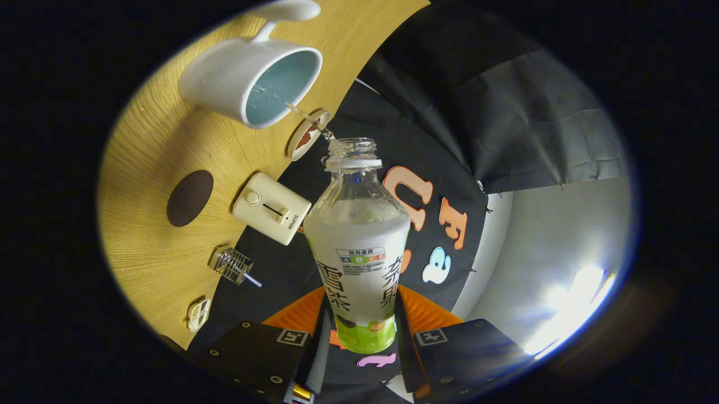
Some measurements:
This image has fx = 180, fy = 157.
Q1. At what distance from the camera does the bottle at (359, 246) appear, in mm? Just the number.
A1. 80

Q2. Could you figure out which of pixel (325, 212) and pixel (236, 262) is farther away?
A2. pixel (236, 262)

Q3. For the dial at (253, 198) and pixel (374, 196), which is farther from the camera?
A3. dial at (253, 198)

